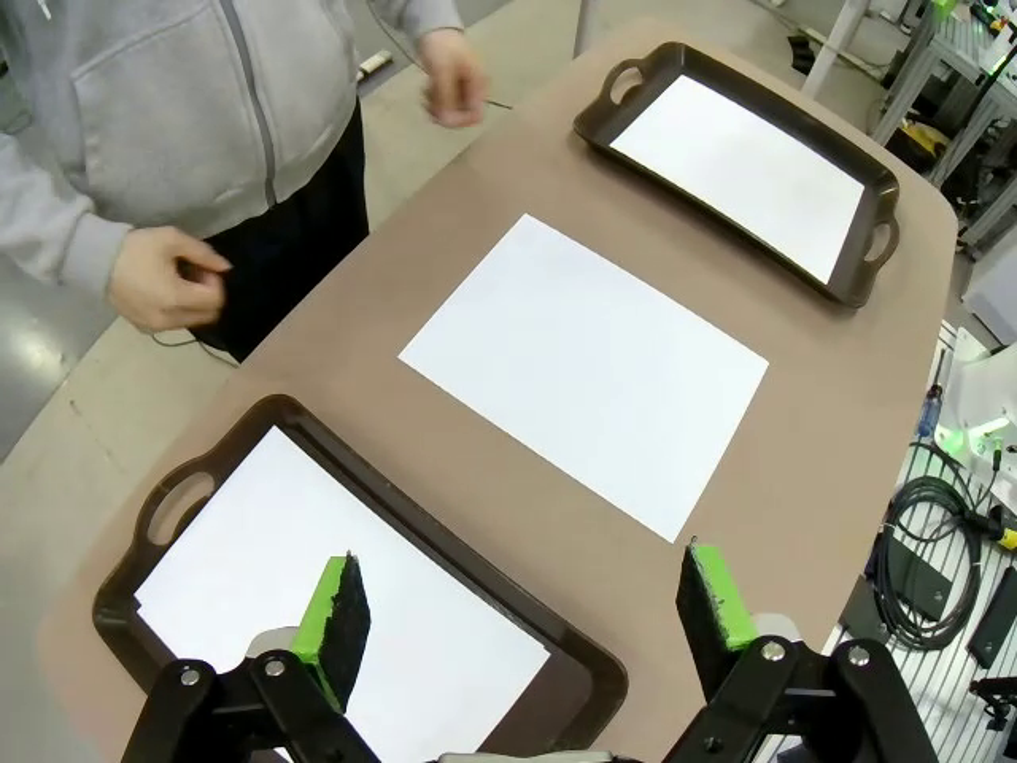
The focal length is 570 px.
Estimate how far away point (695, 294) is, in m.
0.570
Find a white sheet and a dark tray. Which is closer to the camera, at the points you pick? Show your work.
White sheet: pixel (574, 356), depth ~ 53.3 cm
Dark tray: pixel (606, 118), depth ~ 63.8 cm
Depths: 53.3 < 63.8
Answer: white sheet
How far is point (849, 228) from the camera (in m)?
0.622
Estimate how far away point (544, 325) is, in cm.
54.3
